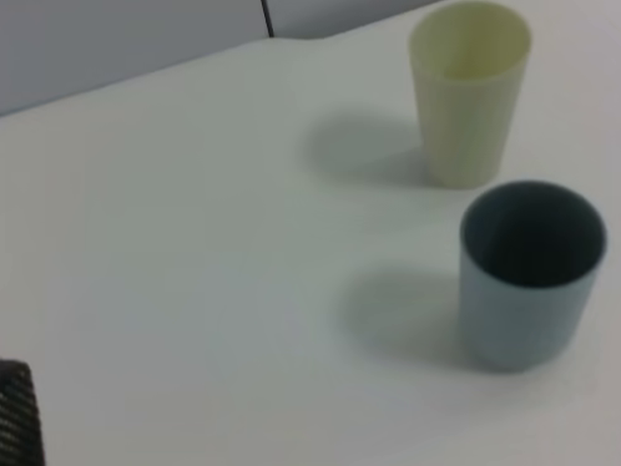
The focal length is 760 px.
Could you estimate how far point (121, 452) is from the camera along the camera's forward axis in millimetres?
413

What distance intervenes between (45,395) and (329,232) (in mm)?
199

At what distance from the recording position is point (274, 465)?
0.397 metres

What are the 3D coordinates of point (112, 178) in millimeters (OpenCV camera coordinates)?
(-145, -40, 552)

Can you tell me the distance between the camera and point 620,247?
1.493 feet

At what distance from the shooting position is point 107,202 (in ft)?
1.761

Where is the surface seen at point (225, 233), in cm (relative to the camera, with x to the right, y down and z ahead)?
(-5.7, 0.0, 50.3)

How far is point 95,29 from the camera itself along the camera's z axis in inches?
22.99

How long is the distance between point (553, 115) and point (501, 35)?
101 millimetres

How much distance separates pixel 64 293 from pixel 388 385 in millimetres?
219

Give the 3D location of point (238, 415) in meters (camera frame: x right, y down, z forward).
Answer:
(-0.040, 0.101, 0.418)

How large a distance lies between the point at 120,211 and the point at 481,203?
0.864 feet

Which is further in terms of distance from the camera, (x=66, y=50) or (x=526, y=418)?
(x=66, y=50)

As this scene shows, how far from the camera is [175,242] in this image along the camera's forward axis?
504mm

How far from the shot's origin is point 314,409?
1.358 ft

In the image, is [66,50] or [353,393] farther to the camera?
[66,50]

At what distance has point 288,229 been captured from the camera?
49.8cm

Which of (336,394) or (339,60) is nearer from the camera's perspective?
(336,394)

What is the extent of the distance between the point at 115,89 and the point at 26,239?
159 millimetres

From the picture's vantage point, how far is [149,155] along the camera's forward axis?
0.563 metres

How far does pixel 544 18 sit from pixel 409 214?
0.729ft
